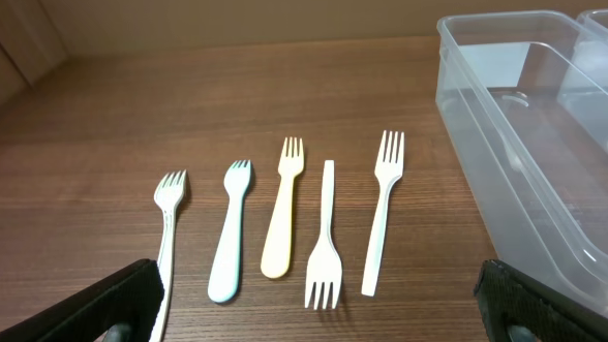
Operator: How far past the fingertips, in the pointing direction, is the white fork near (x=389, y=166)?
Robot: 0.23 m
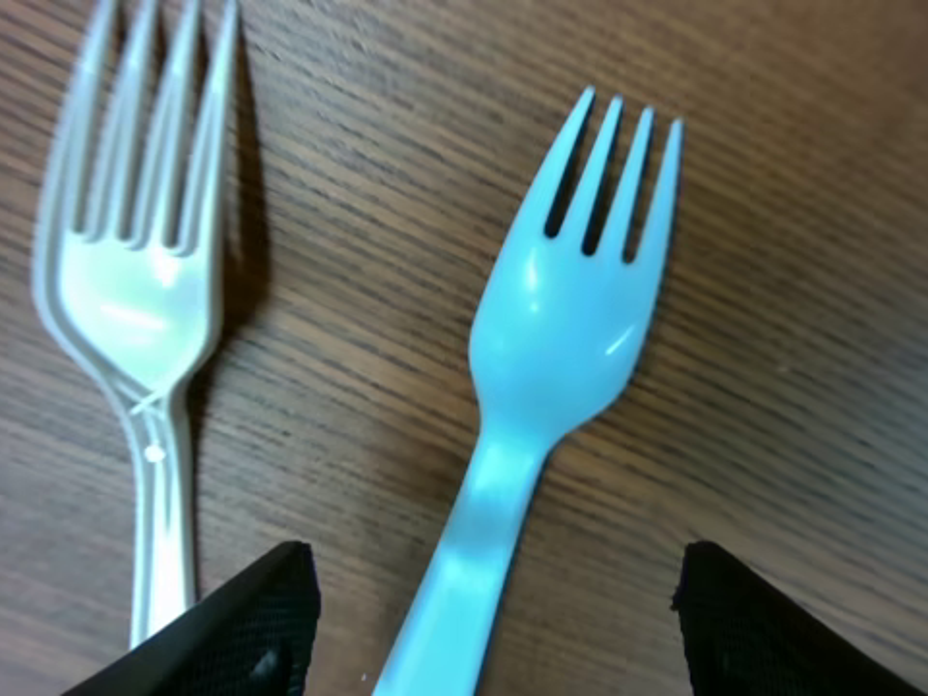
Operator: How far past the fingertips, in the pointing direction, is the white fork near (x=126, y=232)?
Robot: 0.02 m
